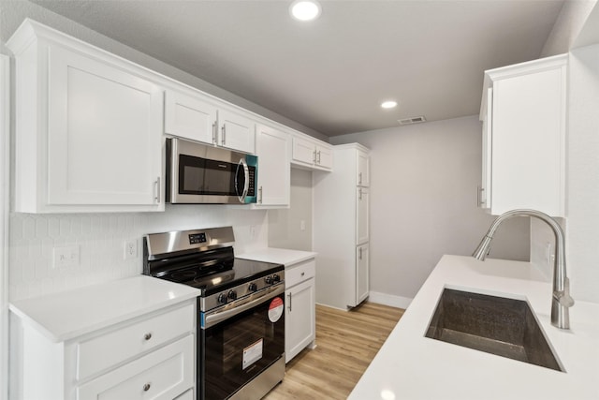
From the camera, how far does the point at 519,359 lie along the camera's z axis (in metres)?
1.33

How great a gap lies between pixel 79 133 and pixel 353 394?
5.32 feet

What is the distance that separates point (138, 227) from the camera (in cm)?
188

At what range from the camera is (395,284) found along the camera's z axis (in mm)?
3902

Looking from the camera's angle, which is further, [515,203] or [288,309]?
[288,309]

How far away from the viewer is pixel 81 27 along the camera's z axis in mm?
1671

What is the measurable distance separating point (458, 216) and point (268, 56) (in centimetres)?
292

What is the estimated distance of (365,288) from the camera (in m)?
3.94

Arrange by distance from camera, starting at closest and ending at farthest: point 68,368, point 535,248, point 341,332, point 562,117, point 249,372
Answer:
point 68,368
point 562,117
point 249,372
point 535,248
point 341,332

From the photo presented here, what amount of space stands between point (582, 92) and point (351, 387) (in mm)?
2338

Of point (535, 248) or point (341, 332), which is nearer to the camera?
point (535, 248)

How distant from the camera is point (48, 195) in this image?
1.29m

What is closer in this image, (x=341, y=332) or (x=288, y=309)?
(x=288, y=309)

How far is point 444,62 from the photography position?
83.5 inches

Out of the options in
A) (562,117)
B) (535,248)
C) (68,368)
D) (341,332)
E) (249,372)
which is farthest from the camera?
(341,332)

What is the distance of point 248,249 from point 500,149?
2.16m

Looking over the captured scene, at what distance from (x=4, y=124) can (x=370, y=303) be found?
4030 millimetres

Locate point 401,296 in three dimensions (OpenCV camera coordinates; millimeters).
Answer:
(1383, 1313, 3863)

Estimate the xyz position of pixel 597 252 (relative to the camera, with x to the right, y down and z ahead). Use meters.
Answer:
(1.38, 0.24, 1.31)

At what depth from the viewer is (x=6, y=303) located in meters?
1.37

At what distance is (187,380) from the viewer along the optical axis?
1.55 metres

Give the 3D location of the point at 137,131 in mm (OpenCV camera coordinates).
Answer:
(-930, -391, 1624)

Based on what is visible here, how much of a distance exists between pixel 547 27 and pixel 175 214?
8.82 feet
